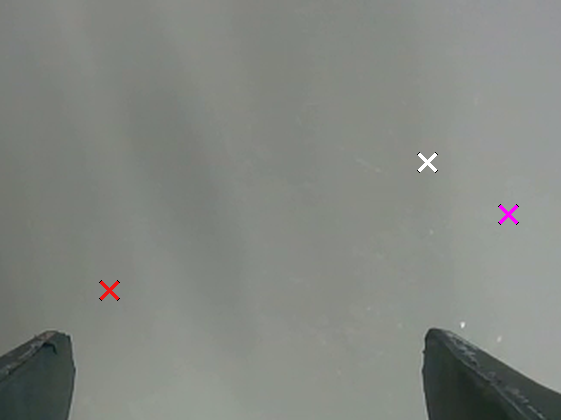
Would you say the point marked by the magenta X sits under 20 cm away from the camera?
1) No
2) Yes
1
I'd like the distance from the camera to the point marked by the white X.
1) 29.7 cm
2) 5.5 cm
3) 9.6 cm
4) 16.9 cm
1
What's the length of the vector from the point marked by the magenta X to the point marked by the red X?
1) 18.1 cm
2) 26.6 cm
1
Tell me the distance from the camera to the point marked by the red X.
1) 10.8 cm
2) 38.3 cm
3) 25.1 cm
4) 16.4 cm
3
